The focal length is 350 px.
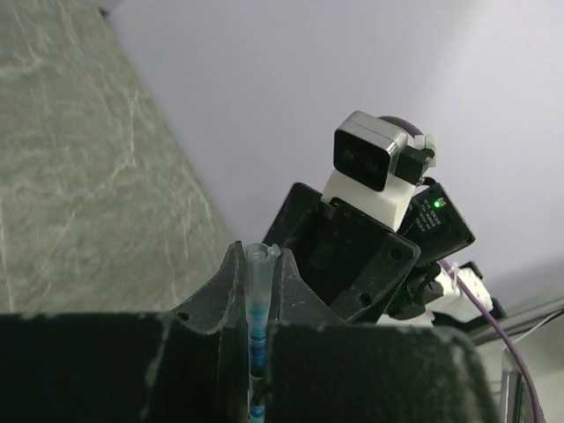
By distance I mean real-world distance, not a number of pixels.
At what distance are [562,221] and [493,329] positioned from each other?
249mm

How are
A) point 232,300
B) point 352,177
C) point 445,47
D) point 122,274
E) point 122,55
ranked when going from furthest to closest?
point 122,55, point 445,47, point 122,274, point 352,177, point 232,300

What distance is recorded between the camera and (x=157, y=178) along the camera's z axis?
621mm

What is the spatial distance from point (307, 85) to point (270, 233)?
0.564m

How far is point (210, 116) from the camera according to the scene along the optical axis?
2.555 ft

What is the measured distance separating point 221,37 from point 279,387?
2.691 feet

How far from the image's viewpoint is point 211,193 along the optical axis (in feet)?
2.668

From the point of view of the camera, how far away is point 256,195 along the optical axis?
0.790 metres

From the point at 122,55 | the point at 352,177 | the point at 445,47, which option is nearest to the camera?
the point at 352,177

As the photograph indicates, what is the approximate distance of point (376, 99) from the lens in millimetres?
692

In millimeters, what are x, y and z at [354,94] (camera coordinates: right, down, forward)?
(150, -242, 700)

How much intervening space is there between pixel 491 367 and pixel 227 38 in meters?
0.894

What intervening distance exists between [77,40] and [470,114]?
74.5 centimetres

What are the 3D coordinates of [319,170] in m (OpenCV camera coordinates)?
(0.083, -0.093, 0.746)

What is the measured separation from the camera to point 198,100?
77.7cm

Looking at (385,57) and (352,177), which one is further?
(385,57)

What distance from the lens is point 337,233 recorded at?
229 mm

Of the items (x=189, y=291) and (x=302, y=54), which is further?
(x=302, y=54)

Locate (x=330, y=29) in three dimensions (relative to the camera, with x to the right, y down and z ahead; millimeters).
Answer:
(98, -369, 686)

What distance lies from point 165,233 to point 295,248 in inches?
15.26

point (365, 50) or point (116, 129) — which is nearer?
point (116, 129)

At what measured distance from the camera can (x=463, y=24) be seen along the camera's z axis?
63.3 cm

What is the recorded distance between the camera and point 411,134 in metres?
0.221

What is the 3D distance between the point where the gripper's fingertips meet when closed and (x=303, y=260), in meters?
0.092

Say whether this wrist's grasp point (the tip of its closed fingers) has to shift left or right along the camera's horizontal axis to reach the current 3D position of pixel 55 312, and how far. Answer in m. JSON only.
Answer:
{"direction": "left", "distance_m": 0.226}

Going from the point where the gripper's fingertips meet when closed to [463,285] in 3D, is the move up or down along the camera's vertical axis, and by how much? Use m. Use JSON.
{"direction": "down", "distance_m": 0.071}

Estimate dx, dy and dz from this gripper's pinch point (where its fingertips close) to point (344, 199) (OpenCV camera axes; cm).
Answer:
(4.9, -2.7, 8.8)
